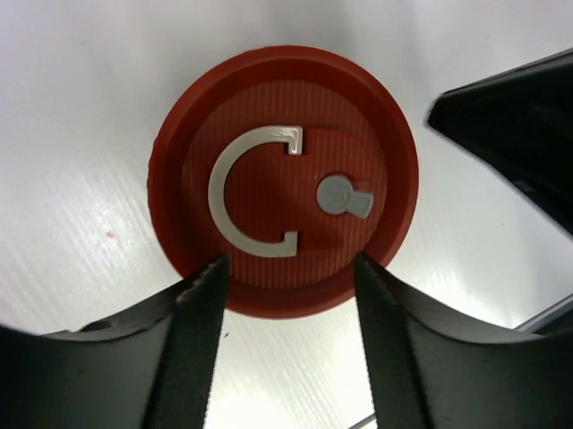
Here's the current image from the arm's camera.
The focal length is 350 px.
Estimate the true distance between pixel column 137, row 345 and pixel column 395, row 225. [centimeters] 12.7
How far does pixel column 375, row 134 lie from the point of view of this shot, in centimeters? 15.9
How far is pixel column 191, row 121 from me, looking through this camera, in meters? 0.136
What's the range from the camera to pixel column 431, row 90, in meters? 0.222
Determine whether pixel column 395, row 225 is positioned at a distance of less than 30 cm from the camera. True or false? True
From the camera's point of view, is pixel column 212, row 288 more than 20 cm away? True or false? False
